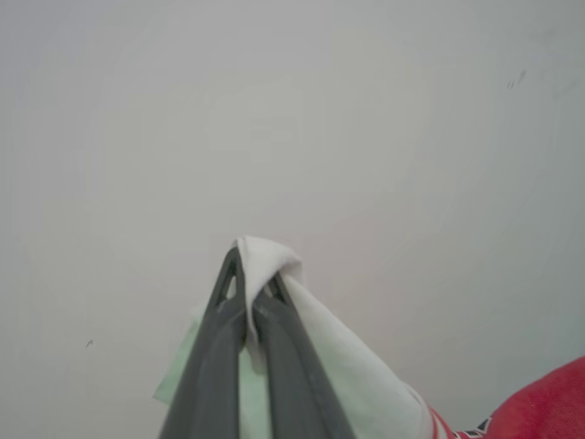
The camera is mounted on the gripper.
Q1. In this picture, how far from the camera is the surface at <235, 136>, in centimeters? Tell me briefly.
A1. I'd say 32.3 cm.

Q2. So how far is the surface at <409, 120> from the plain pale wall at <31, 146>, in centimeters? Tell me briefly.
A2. 44.7 cm

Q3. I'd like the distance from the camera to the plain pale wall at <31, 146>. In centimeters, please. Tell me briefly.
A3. Looks like 26.3 cm.

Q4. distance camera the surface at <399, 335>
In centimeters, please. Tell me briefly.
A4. It's roughly 46.5 cm from the lens.

